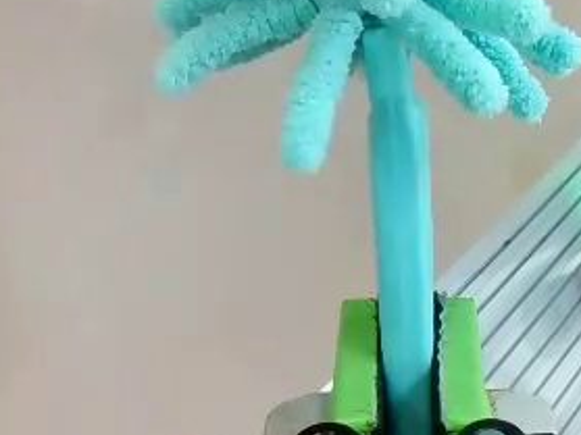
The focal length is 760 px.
Next, the distance between the surface at (436,103) and the surface at (515,367).

They're about 314 millimeters apart.

How much distance separates the camera from the surface at (436,103)?

That's 607 millimeters.

Which is closest to the camera between the surface at (130,223) and the surface at (515,367)?

The closer one is the surface at (130,223).

How far apart are the surface at (121,246) and the surface at (98,356) in real space, point to point?

They're about 69 millimeters apart.

How far away does the surface at (98,356) sit from the point where this was shot?

Its depth is about 434 millimeters.

For this image, is the camera closer to the surface at (13,217) or not, when compared with the surface at (492,225)?

yes

